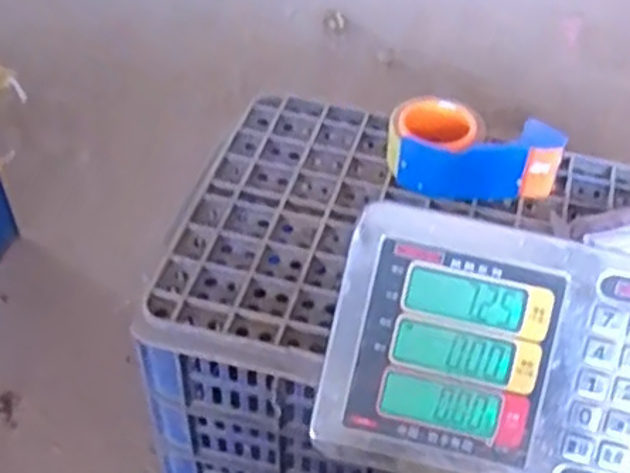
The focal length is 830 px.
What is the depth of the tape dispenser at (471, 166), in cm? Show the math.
Opposite edges: (387, 137), (557, 174)
Real size ≈ 16.2 cm
Apparent size = √((557 - 387)² + (174 - 137)²) = 174 px
Distance from the camera = focal length · real size / apparent size = 830 · 16.2 / 174 = 77.3 cm
